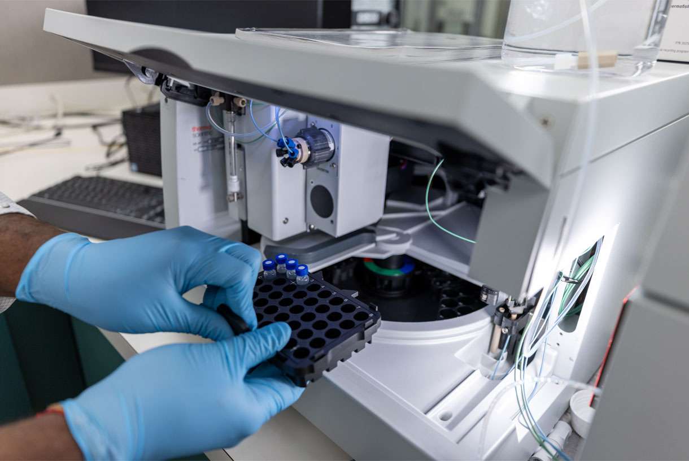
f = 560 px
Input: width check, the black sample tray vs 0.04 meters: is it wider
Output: Yes
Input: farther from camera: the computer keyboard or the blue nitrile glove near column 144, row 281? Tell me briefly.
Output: The computer keyboard, by depth.
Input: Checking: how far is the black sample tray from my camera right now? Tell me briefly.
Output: I'd say 0.429 meters.
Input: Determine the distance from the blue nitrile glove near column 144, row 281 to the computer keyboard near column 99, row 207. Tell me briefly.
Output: Roughly 0.367 meters.
